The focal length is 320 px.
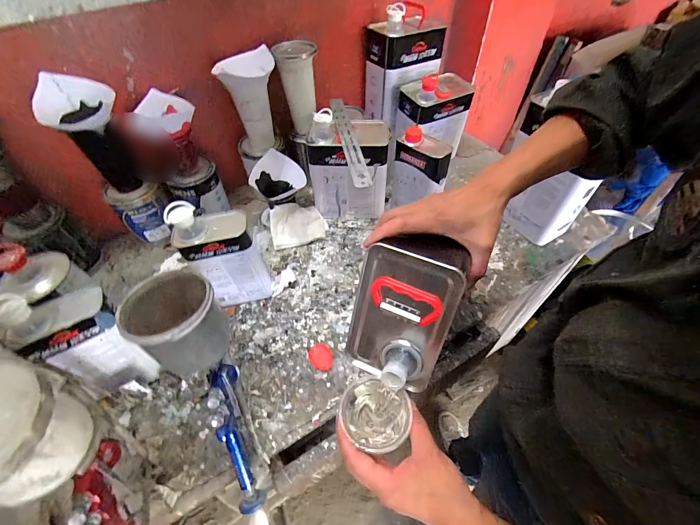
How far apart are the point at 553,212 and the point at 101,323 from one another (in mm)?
808

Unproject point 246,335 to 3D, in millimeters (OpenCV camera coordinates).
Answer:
(-188, 133, 584)

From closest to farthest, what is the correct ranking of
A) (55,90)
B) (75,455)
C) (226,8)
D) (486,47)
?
(75,455) < (55,90) < (226,8) < (486,47)

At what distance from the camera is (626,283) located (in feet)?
0.860

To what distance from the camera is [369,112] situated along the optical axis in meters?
0.867

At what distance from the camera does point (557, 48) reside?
96.3 cm

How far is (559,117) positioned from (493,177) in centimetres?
10.3

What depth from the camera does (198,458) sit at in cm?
46.9

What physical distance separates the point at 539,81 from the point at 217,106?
0.962 m

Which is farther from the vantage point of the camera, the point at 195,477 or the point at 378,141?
the point at 378,141

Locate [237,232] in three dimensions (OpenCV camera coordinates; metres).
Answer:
(-0.175, -0.046, 0.508)

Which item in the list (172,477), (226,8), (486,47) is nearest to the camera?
(172,477)

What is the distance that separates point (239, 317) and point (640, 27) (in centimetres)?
140.1

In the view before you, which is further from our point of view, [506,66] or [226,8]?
[506,66]

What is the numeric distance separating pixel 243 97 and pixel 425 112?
40.2 centimetres

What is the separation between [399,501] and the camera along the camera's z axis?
0.964ft

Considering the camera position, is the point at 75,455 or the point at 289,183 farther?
the point at 289,183

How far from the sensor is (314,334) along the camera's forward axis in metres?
0.578

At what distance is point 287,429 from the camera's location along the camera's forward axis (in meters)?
0.488

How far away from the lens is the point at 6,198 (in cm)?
55.5

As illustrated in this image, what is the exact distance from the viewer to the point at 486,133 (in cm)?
111.4

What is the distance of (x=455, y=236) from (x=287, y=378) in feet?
1.189

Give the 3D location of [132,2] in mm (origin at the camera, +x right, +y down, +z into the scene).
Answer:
(-357, -427, 548)
